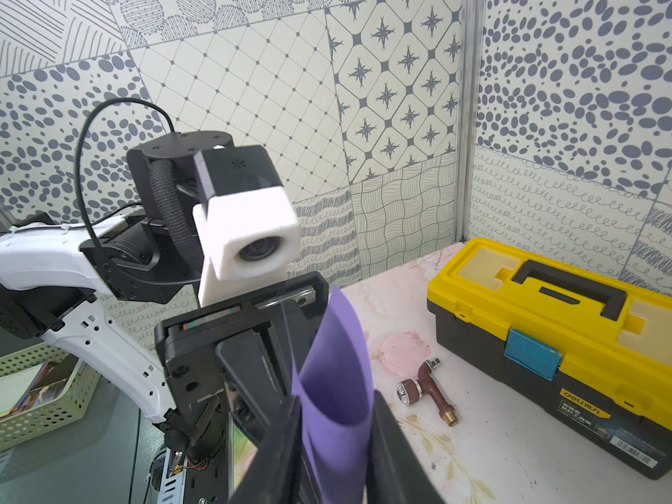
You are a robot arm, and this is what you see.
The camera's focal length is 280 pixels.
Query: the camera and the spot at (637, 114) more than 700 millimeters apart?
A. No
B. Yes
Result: A.
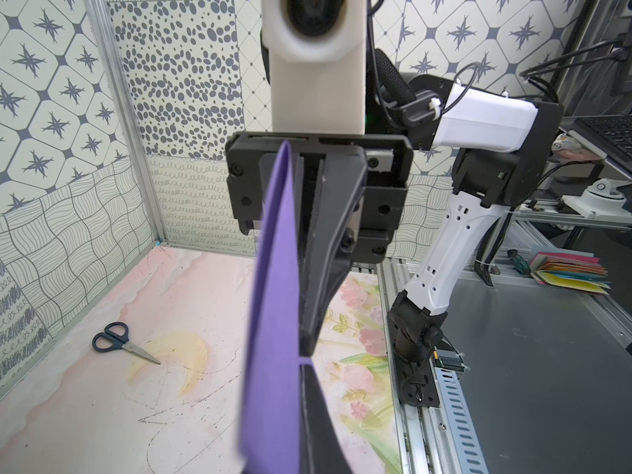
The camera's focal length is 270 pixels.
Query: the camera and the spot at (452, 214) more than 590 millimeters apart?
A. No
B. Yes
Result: A.
